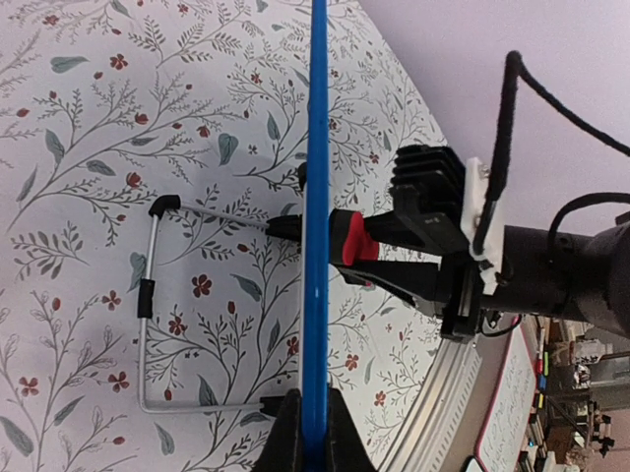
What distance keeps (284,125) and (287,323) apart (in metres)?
0.194

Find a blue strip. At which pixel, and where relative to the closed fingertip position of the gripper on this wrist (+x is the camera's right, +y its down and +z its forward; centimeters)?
[316, 177], offset (0.1, -6.5, -1.0)

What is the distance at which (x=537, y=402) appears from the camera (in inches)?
26.58

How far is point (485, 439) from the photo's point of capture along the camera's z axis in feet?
1.503

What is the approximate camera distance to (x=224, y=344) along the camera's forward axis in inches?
9.33

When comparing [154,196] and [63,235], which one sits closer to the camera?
[63,235]

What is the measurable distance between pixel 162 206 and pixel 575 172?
0.720 metres

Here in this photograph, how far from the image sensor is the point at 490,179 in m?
0.113

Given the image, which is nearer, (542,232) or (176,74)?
(542,232)

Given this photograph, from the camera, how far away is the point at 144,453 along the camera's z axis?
174mm

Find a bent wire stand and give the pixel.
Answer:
[148,295]

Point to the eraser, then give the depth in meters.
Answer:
(354, 240), 0.221 meters

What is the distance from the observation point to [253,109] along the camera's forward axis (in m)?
0.308

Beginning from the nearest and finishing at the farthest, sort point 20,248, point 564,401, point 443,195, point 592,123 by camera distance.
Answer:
point 443,195, point 20,248, point 592,123, point 564,401

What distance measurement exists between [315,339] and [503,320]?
2.139ft

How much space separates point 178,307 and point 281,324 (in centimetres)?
8.9

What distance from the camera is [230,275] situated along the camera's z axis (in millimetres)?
255

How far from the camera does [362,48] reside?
48.3 centimetres

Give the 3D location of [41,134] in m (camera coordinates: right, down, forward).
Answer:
(-0.191, -0.069, 0.178)

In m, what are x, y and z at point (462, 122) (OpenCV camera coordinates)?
(0.303, -0.220, 0.606)
